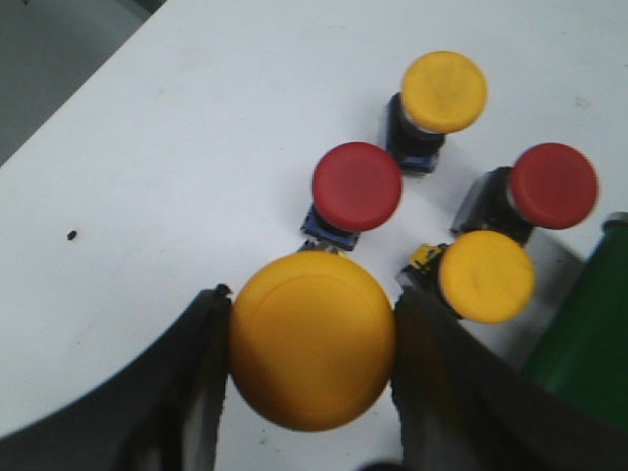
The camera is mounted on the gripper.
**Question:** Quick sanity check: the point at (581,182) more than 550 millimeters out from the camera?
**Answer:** No.

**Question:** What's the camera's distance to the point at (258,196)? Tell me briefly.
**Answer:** 286 millimeters from the camera.

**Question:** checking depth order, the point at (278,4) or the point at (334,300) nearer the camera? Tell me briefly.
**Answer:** Going with the point at (334,300).

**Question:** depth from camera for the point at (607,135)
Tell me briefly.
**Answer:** Somewhere near 310 millimeters.

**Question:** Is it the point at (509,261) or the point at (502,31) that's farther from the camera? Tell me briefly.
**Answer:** Looks like the point at (502,31).

